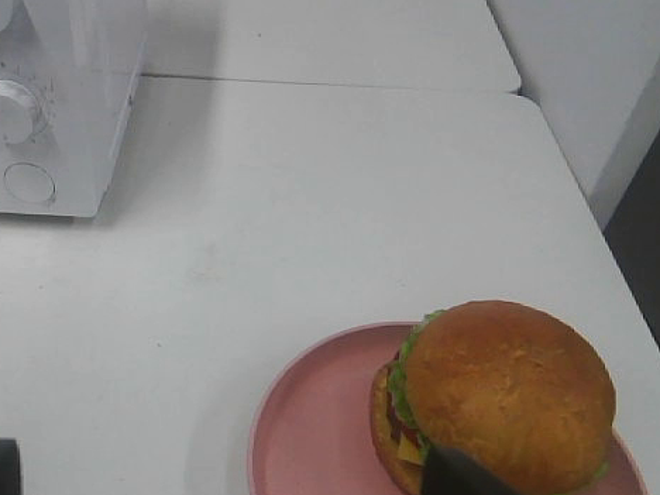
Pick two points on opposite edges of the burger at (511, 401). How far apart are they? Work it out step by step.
Physical span ≈ 12.7 cm
Opposite edges: (371, 391), (614, 410)
Apparent span = √((614 - 371)² + (410 - 391)²) = 244 px
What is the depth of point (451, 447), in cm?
33.7
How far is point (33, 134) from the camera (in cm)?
47.4
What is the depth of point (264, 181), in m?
0.58
